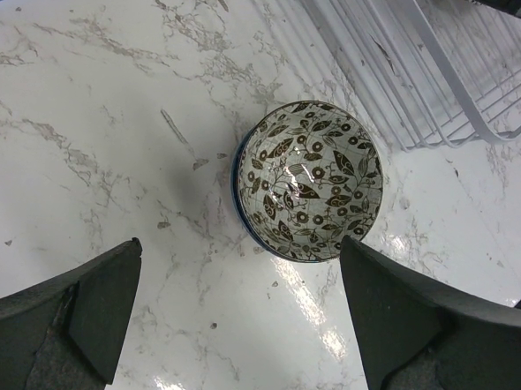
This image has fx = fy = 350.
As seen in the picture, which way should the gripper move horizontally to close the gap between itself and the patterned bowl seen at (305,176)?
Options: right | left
right
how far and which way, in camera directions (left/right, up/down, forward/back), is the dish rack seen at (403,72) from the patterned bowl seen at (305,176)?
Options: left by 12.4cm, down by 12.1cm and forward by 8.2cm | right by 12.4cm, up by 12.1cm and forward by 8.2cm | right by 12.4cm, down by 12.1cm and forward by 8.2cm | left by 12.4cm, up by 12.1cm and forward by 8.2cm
right by 12.4cm, up by 12.1cm and forward by 8.2cm
